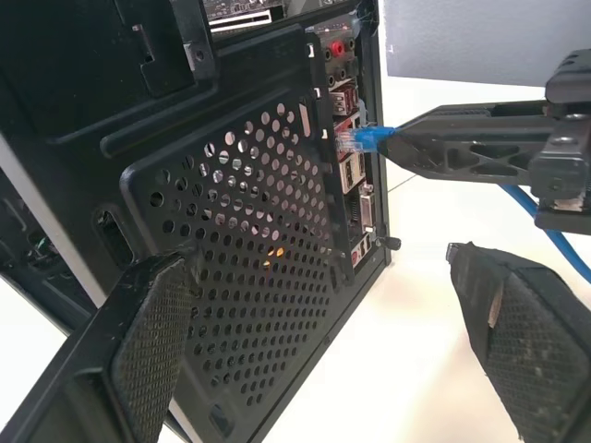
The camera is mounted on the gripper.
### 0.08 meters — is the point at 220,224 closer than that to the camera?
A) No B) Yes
A)

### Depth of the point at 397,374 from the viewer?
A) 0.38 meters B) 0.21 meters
B)

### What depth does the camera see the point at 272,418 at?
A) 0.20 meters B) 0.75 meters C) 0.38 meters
A)

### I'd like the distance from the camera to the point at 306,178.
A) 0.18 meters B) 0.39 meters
A)

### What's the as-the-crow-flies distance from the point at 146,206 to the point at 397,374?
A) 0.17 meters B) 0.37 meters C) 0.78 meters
A)

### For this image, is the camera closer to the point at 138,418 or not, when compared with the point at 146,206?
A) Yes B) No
A)

